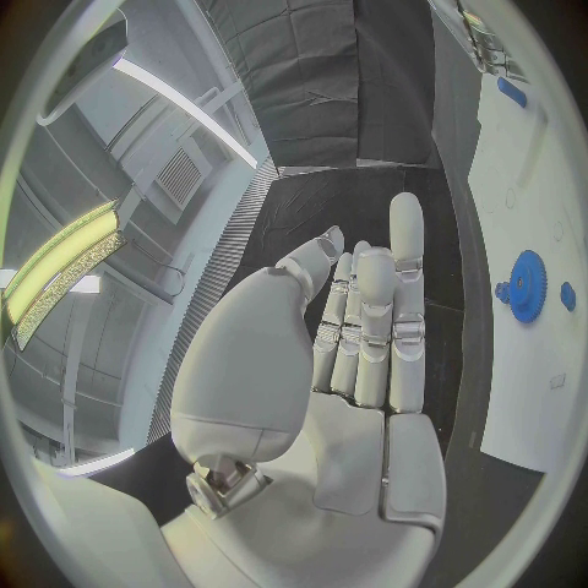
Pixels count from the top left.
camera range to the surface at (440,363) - 56.1 cm
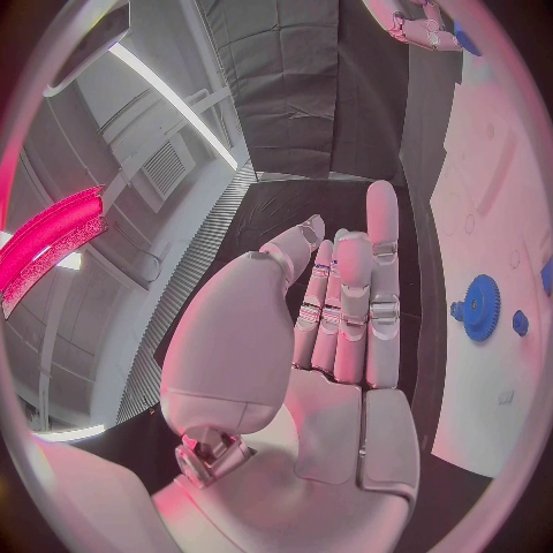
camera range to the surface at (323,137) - 90.1 cm
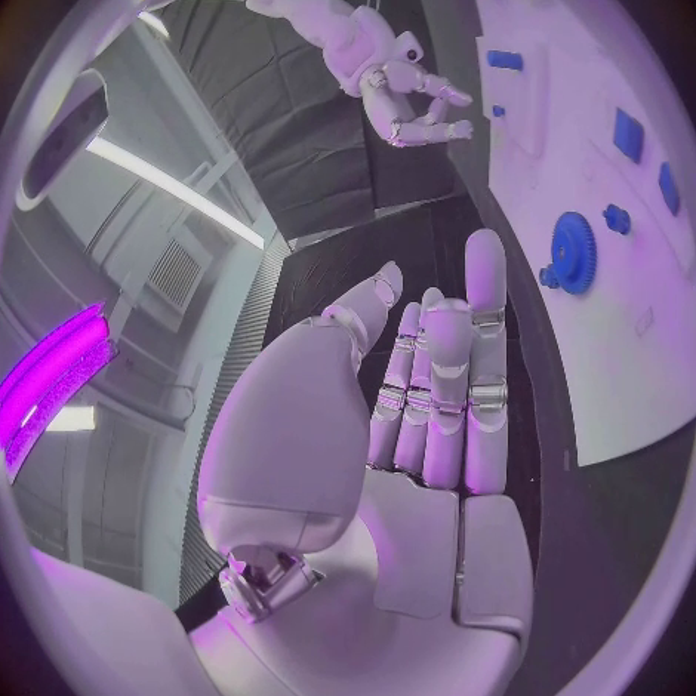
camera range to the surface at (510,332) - 68.1 cm
